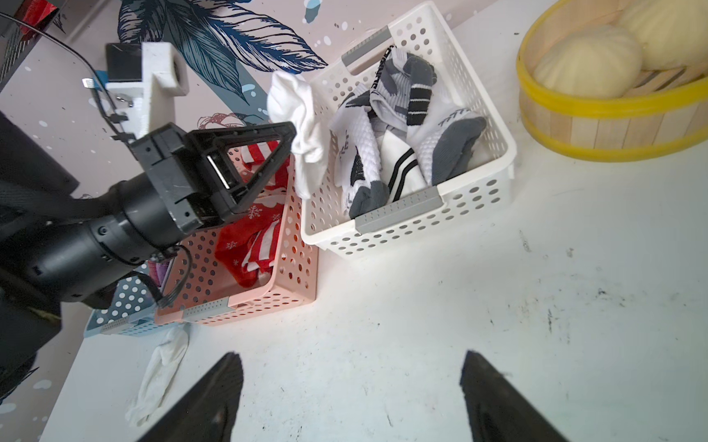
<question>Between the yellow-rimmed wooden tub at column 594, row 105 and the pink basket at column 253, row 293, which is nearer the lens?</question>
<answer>the yellow-rimmed wooden tub</answer>
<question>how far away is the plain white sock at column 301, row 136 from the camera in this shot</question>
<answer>~23.5 cm</answer>
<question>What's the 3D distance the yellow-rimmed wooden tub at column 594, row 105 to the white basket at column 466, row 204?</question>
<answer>~11.6 cm</answer>
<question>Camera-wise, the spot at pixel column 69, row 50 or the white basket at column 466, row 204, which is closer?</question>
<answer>the white basket at column 466, row 204</answer>
